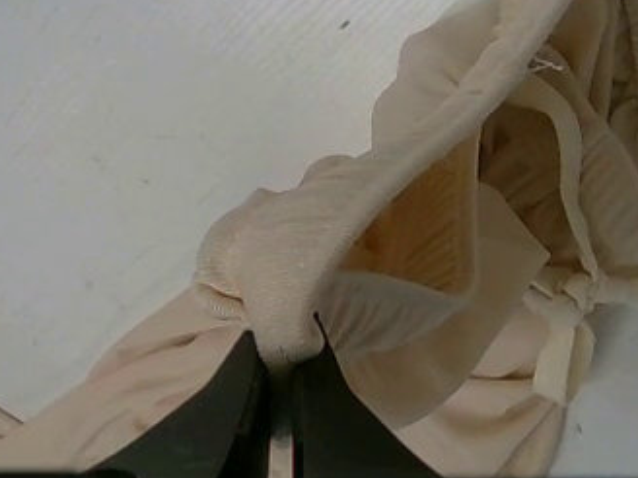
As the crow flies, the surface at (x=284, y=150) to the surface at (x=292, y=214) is 19.1 centimeters.
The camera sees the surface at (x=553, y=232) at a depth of 27.2 centimeters.
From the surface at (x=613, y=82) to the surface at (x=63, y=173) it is 26.1 centimeters.
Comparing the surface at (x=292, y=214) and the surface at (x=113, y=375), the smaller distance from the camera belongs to the surface at (x=292, y=214).
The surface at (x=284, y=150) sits 32.9 centimeters from the camera.
